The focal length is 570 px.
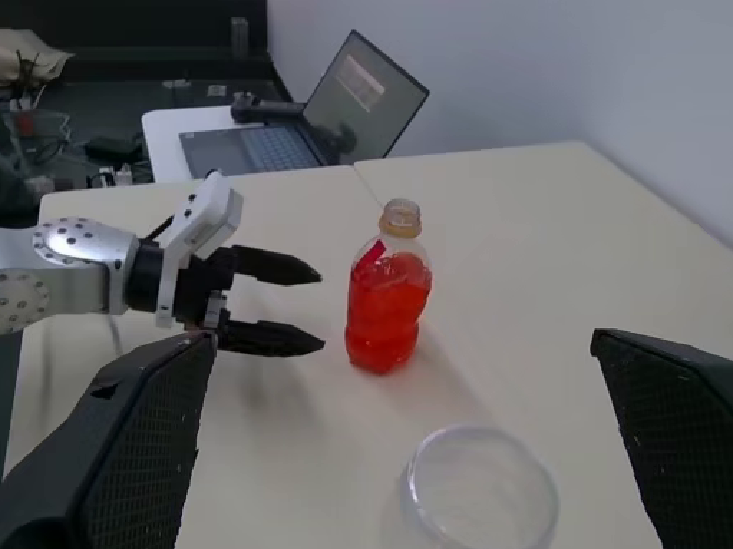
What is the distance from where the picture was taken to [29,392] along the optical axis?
424 mm

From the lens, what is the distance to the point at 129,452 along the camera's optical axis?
0.066 m

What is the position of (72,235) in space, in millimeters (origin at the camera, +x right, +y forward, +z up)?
(-196, 368, 26)

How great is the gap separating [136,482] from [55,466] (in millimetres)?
11

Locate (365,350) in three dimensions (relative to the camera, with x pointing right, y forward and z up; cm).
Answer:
(-0.2, 46.8, -6.3)

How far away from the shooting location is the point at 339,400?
45.6 cm

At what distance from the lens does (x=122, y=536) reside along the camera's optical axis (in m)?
0.063

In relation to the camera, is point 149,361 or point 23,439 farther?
point 23,439

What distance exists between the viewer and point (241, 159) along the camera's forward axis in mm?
1048

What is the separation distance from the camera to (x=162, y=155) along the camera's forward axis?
40.80 inches

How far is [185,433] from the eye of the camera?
8.6 cm

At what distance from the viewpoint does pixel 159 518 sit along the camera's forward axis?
73 mm

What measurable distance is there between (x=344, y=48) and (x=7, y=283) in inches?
36.68

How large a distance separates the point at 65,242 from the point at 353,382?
244mm

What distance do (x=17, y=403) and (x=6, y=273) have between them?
135 mm

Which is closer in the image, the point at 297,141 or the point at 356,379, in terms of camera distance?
the point at 356,379

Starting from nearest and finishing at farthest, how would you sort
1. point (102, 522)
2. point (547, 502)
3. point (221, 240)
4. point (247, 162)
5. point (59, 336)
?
point (102, 522)
point (547, 502)
point (221, 240)
point (59, 336)
point (247, 162)

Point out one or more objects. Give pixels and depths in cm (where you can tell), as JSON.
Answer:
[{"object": "bottle", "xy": [386, 307], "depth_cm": 43.5}, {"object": "glass", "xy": [478, 522]}]
